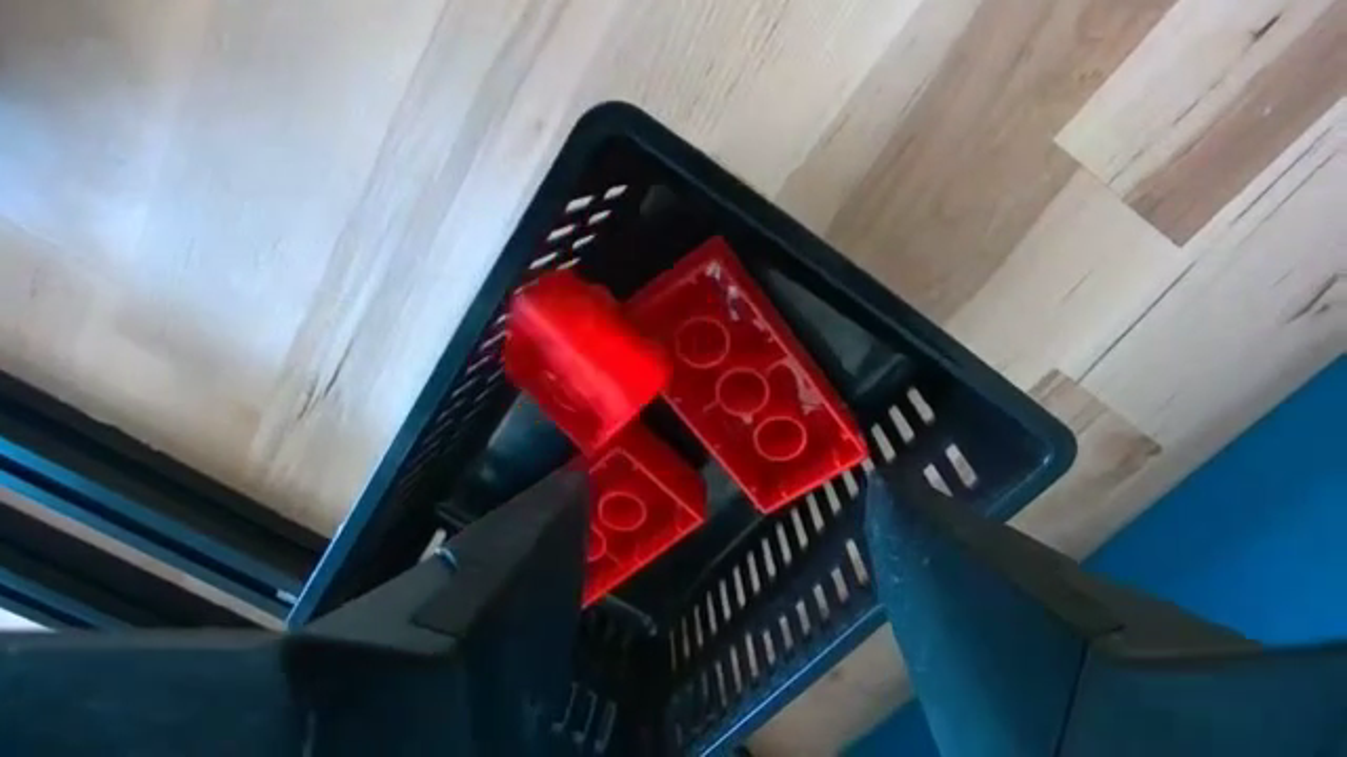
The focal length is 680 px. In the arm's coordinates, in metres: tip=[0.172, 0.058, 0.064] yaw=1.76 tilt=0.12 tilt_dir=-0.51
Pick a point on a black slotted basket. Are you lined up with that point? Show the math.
Black slotted basket: at (958, 411)
Going straight down, the gripper lands at: (740, 358)
Error right in the picture ≈ 0.050 m
Error up in the picture ≈ -0.010 m
Picture right, in the arm's axes = (cos(yaw), sin(yaw)) = (cos(1.76), sin(1.76)) = (-0.188, 0.982)
Picture up, in the arm's axes = (-sin(yaw), cos(yaw)) = (-0.982, -0.188)
Move = error right × picture right + error up × picture up = 0.050 × (-0.188, 0.982) + (-0.010) × (-0.982, -0.188) = (0.000, 0.051) m
Target = tip + move = (0.172, 0.058) + (0.000, 0.051) = (0.172, 0.109) m
Distance to move = √(0.000² + 0.051²) = 0.051 m
Lined up (within 0.02 m)? 0.051 ≥ 0.02, so no
